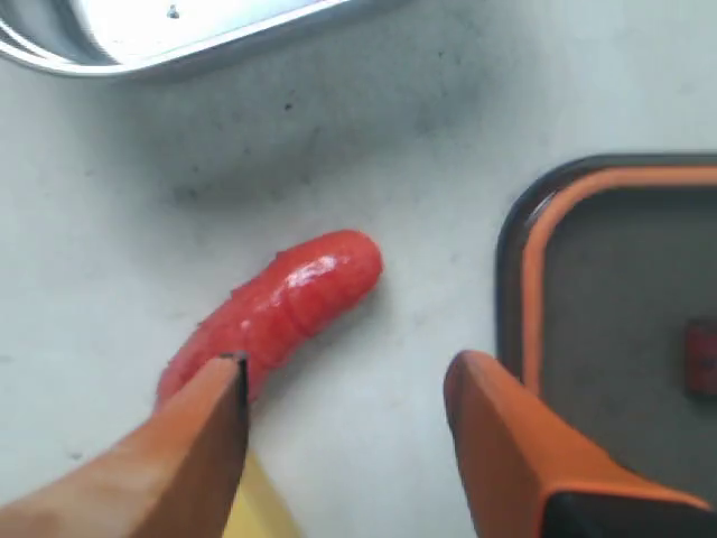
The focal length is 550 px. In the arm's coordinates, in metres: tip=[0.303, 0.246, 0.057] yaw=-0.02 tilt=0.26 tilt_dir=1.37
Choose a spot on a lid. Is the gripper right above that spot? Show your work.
Lid: at (627, 304)
Going straight down, the gripper lands at: (342, 317)
Error right in the picture ≈ 0.106 m
Error up in the picture ≈ 0.004 m
Picture right, in the arm's axes = (cos(yaw), sin(yaw)) = (cos(-0.02), sin(-0.02)) = (1.000, -0.020)
Picture up, in the arm's axes = (-sin(yaw), cos(yaw)) = (0.020, 1.000)
Move = error right × picture right + error up × picture up = 0.106 × (1.000, -0.020) + 0.004 × (0.020, 1.000) = (0.106, 0.002) m
Target = tip + move = (0.303, 0.246) + (0.106, 0.002) = (0.409, 0.248) m
Distance to move = √(0.106² + 0.002²) = 0.106 m
Lined up (within 0.02 m)? 0.106 ≥ 0.02, so no
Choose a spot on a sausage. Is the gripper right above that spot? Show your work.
Sausage: at (282, 306)
Going straight down, the gripper lands at: (342, 317)
Error right in the picture ≈ -0.018 m
Error up in the picture ≈ 0.010 m
Picture right, in the arm's axes = (cos(yaw), sin(yaw)) = (cos(-0.02), sin(-0.02)) = (1.000, -0.020)
Picture up, in the arm's axes = (-sin(yaw), cos(yaw)) = (0.020, 1.000)
Move = error right × picture right + error up × picture up = -0.018 × (1.000, -0.020) + 0.010 × (0.020, 1.000) = (-0.018, 0.010) m
Target = tip + move = (0.303, 0.246) + (-0.018, 0.010) = (0.285, 0.256) m
Distance to move = √((-0.018)² + 0.010²) = 0.021 m
Lined up (within 0.02 m)? 0.021 ≥ 0.02, so no
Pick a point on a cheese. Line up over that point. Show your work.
Cheese: at (263, 508)
Going straight down, the gripper lands at: (342, 317)
Error right in the picture ≈ -0.024 m
Error up in the picture ≈ -0.055 m
Picture right, in the arm's axes = (cos(yaw), sin(yaw)) = (cos(-0.02), sin(-0.02)) = (1.000, -0.020)
Picture up, in the arm's axes = (-sin(yaw), cos(yaw)) = (0.020, 1.000)
Move = error right × picture right + error up × picture up = -0.024 × (1.000, -0.020) + (-0.055) × (0.020, 1.000) = (-0.025, -0.055) m
Target = tip + move = (0.303, 0.246) + (-0.025, -0.055) = (0.278, 0.191) m
Distance to move = √((-0.025)² + (-0.055)²) = 0.060 m
Lined up before moving (within 0.02 m)? 0.060 ≥ 0.02, so no
